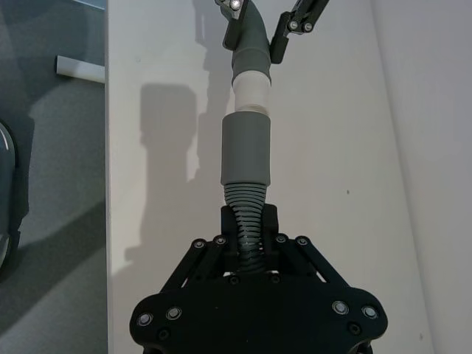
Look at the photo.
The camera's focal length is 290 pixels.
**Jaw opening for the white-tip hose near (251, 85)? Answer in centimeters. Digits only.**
2.2

